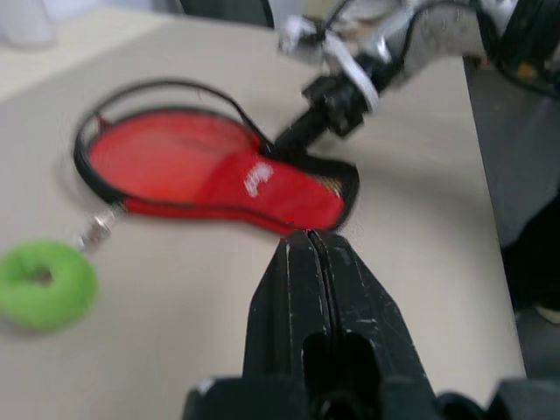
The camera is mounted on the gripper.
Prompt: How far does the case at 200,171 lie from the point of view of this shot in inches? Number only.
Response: 13.0

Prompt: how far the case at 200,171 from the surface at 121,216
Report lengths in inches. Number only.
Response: 3.3

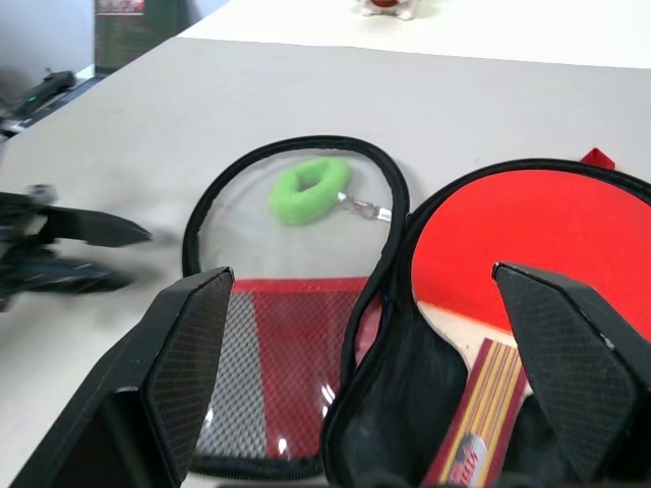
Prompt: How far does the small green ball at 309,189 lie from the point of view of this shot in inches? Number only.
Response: 12.6

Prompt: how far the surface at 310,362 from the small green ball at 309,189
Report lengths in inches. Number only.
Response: 5.5

